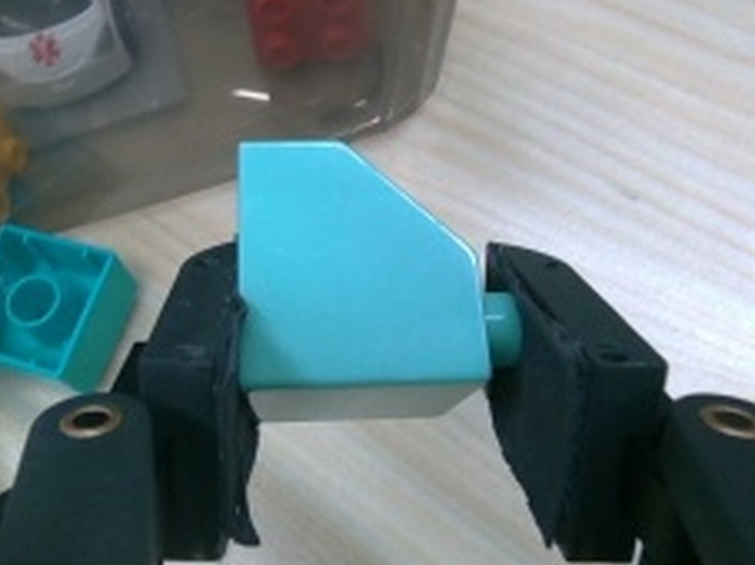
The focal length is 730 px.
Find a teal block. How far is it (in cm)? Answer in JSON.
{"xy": [364, 343], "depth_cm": 8.5}
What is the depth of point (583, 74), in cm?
20.6
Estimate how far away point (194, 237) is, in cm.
19.5
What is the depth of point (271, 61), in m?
0.162
